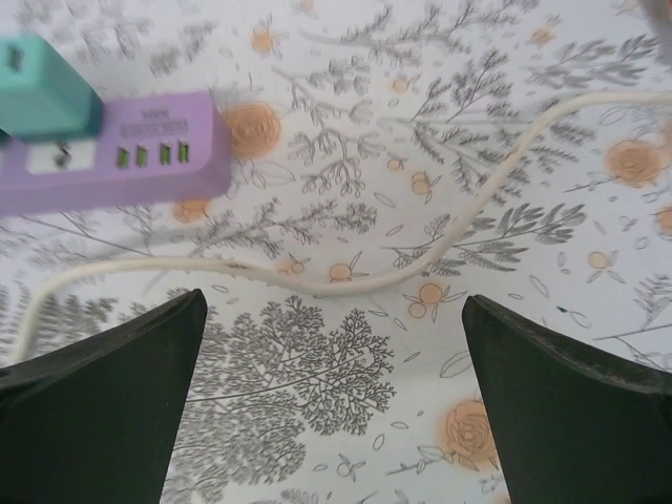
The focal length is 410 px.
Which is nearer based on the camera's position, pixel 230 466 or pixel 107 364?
pixel 107 364

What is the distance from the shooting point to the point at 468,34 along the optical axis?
10.34 inches

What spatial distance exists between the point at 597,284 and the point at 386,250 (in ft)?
0.359

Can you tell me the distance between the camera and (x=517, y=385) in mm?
105

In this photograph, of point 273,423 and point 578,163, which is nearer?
point 273,423

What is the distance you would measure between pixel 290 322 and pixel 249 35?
190mm

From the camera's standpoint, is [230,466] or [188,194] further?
[188,194]

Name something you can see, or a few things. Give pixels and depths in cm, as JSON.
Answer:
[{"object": "teal plug", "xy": [42, 89], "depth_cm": 17.5}, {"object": "purple strip", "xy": [116, 158], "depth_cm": 20.8}]

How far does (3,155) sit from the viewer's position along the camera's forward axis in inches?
8.26

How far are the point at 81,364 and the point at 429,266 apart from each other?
0.168m

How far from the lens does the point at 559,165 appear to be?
0.761ft

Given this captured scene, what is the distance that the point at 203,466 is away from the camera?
19.1 cm

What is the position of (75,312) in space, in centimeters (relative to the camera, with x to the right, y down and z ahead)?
(-13.8, 3.3, 21.5)

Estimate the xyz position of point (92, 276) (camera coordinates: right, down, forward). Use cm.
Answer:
(-13.2, 1.4, 22.1)

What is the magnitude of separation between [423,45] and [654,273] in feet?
0.611

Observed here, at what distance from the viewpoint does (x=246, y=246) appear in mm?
224

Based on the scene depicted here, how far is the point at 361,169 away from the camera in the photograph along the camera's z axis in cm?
23.5

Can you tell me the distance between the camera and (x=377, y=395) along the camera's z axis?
198 mm
